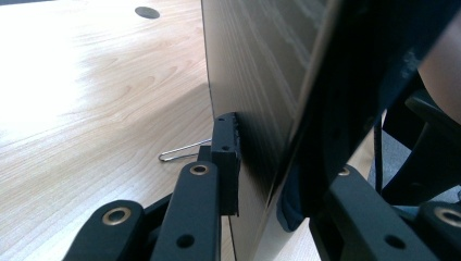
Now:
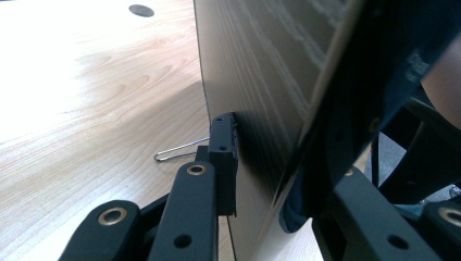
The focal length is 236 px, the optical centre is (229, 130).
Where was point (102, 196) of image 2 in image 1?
[108, 195]
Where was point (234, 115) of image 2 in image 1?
[235, 115]
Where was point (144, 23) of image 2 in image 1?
[149, 25]
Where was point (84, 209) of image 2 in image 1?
[90, 208]
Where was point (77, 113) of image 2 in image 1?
[84, 114]
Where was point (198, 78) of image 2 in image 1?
[203, 79]
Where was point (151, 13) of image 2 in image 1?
[157, 15]
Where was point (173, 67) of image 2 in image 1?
[178, 69]
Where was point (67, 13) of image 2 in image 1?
[75, 15]
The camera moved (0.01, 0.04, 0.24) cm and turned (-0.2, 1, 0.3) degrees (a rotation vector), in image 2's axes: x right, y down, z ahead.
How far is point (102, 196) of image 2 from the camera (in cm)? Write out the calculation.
In image 1: (108, 195)
Lens distortion: small
Corrected for the turn = (108, 195) rotated by (0.2, -1, -0.3) degrees = (103, 195)
Disparity in x = 103 - 102 = 1 px, too small to triangulate
Estimated depth ≈ 22.8 cm
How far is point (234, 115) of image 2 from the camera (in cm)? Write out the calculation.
In image 1: (235, 115)
Lens distortion: small
Corrected for the turn = (235, 115) rotated by (0.2, -1, -0.3) degrees = (231, 114)
Disparity in x = 231 - 234 = -3 px, too small to triangulate
Estimated depth ≈ 13.3 cm
